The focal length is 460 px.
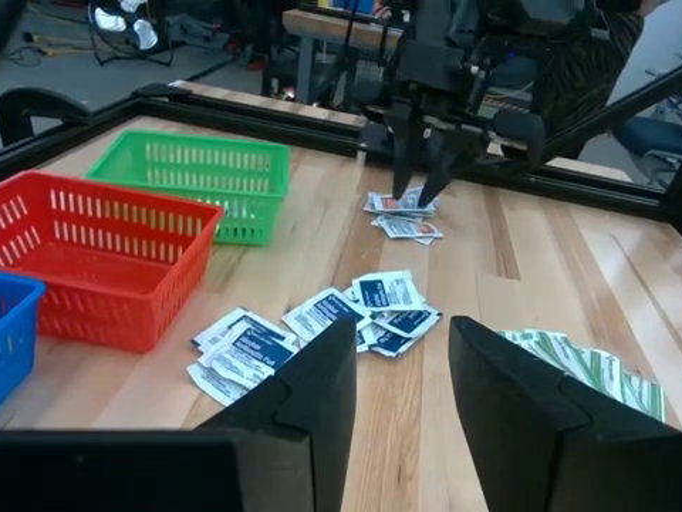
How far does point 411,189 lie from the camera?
54.8 centimetres

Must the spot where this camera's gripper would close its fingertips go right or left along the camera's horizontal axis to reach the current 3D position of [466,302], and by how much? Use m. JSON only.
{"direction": "right", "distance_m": 0.090}

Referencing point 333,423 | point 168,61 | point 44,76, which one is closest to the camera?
point 333,423

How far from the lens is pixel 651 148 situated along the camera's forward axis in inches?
88.14

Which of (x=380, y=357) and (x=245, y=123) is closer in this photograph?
(x=380, y=357)

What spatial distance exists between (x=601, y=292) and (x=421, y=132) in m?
0.230

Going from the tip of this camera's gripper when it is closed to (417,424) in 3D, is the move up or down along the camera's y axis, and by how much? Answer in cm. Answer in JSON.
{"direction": "down", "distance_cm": 8.1}

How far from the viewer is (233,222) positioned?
0.397 m

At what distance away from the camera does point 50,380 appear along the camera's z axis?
268 mm

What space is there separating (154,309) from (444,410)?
185mm

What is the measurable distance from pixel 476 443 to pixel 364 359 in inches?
9.06

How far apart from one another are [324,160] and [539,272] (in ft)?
0.987

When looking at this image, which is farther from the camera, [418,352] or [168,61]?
[168,61]

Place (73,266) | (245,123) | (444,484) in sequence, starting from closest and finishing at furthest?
(444,484)
(73,266)
(245,123)

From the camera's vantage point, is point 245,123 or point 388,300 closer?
point 388,300

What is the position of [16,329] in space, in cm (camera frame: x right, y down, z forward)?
(-16.3, 3.7, 23.8)

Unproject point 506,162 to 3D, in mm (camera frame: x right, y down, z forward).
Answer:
(225, -126, 614)

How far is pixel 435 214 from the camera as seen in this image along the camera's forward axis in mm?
513

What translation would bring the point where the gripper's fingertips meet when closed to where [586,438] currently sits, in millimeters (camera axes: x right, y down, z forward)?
(14, 2, -55)

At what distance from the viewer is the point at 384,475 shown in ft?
0.799

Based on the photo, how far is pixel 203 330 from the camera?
316 millimetres

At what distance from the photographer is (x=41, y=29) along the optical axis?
3982mm

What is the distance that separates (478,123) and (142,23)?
13.108 feet

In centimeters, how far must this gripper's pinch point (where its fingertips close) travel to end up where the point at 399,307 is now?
24.5

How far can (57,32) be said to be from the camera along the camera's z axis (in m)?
3.951

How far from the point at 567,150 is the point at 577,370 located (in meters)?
0.353

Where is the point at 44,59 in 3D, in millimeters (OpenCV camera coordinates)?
(-2278, -1516, 3646)
